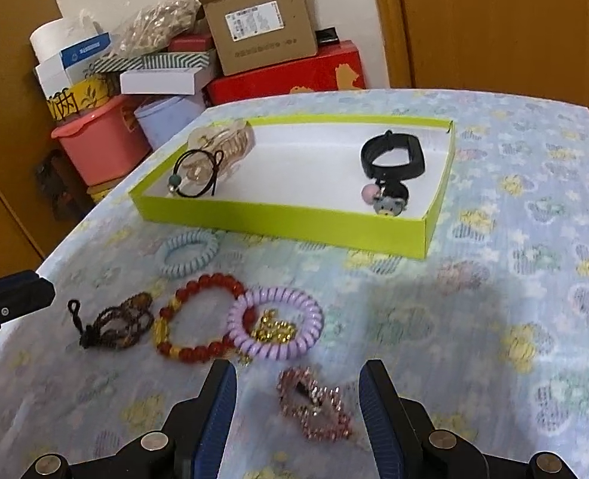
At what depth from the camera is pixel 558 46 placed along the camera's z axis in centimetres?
80.3

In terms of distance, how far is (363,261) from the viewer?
0.237 meters

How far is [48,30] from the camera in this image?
2.358 ft

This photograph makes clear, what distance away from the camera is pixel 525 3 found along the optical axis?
74.4cm

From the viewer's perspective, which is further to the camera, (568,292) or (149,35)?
(149,35)

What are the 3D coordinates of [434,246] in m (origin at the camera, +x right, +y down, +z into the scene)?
(0.093, 0.003, 0.232)

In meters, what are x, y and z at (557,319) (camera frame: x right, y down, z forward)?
(0.149, 0.041, 0.166)

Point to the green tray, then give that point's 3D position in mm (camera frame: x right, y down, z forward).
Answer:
(297, 227), at (2, -8, 256)

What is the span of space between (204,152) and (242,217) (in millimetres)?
110

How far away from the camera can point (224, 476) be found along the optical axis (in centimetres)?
14.7

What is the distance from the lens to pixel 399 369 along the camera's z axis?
172 mm

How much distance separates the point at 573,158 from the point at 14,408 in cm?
53.6

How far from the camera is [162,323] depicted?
228 millimetres

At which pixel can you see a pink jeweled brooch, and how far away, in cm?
(313,402), 17.0 cm

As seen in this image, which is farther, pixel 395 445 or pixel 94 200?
pixel 94 200

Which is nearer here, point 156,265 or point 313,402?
point 313,402

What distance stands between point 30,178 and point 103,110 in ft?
0.867

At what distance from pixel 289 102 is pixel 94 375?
0.439 meters

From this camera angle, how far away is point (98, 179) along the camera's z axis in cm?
94.0
